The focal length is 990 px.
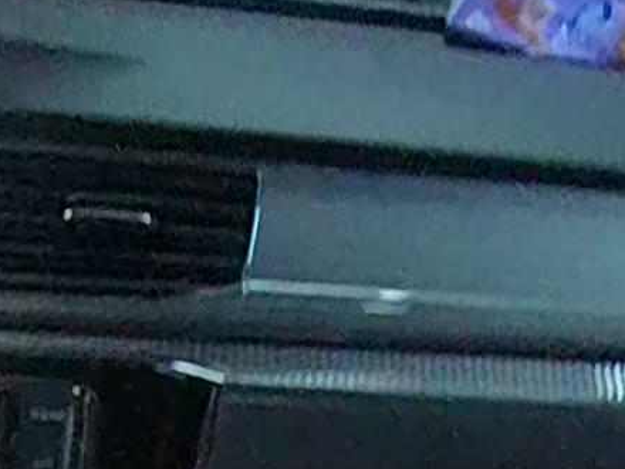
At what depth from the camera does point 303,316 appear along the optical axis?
1.246 feet

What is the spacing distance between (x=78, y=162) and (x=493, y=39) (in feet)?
0.944

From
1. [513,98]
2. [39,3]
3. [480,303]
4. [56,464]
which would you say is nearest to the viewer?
[56,464]

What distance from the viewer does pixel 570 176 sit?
1.365 feet

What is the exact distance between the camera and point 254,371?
37.3 centimetres

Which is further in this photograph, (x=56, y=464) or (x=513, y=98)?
(x=513, y=98)

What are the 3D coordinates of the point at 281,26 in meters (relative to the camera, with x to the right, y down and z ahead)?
(-0.017, -0.117, 0.558)

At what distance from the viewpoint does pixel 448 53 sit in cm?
57.6

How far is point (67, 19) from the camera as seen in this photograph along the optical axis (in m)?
0.540

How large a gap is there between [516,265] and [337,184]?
80 millimetres

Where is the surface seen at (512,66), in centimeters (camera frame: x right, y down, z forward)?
(11.5, -9.7, 57.3)

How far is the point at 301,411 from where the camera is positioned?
377mm

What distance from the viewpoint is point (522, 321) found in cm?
40.0

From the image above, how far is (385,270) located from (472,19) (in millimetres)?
231

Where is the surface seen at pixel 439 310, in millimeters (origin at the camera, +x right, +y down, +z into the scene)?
(51, 30, 394)

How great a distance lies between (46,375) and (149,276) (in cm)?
5.3

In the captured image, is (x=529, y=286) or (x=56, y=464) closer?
(x=56, y=464)

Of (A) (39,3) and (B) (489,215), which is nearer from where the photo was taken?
(B) (489,215)

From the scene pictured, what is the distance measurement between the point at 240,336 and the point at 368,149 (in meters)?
0.093

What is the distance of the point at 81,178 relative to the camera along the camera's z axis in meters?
0.373

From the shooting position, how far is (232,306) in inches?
14.81

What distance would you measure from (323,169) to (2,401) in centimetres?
15.1

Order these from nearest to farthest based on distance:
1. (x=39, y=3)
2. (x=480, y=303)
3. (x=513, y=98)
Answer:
(x=480, y=303)
(x=39, y=3)
(x=513, y=98)
